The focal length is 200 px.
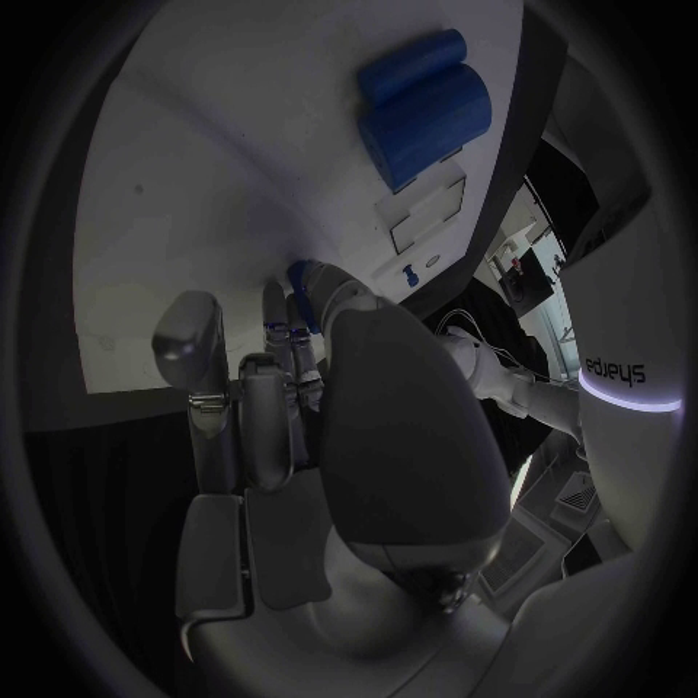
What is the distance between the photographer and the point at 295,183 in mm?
82

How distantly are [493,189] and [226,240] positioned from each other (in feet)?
0.87

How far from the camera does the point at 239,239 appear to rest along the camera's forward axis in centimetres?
8.6

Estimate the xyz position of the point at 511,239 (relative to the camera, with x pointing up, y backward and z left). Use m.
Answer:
(0.659, -1.066, -1.254)

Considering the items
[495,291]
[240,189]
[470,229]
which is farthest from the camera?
[495,291]

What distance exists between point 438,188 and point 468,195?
0.09 metres

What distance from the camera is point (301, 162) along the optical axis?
0.244ft

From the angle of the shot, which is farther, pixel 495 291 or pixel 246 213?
pixel 495 291

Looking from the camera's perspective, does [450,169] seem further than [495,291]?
No

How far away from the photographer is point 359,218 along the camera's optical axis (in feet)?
0.42

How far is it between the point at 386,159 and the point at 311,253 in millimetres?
71

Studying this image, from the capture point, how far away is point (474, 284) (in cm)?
123.7

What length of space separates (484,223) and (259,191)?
30.5 cm

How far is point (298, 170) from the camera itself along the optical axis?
3.04 inches

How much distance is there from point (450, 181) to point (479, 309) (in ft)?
4.61

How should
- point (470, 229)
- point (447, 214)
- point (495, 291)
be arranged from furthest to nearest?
point (495, 291)
point (470, 229)
point (447, 214)

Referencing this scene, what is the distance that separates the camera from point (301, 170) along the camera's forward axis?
7.8cm

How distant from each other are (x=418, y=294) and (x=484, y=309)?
3.993 ft

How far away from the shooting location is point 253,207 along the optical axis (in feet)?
0.26

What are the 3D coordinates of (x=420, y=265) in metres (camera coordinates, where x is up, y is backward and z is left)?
(0.086, -0.233, -0.099)

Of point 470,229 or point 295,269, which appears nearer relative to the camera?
point 295,269

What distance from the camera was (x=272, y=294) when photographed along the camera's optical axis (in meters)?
0.12

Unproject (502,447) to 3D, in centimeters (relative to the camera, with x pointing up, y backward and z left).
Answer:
(-50.1, -94.0, -100.1)
